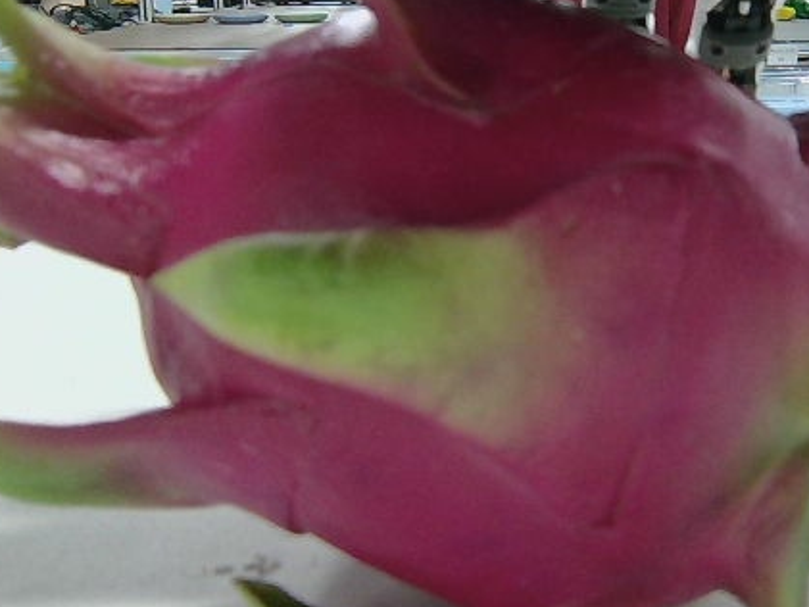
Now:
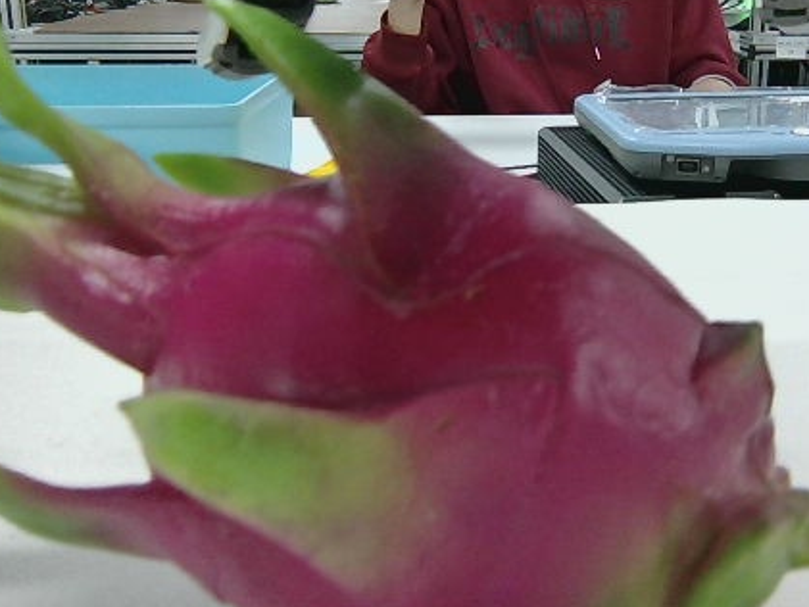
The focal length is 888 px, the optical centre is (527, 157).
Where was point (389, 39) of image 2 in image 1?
hidden
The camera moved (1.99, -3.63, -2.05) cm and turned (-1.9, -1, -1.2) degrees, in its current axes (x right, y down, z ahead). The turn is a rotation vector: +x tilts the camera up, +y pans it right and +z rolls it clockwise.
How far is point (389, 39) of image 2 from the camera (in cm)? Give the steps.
Same point in image 1: hidden, so can't triangulate
Depth: about 126.0 cm
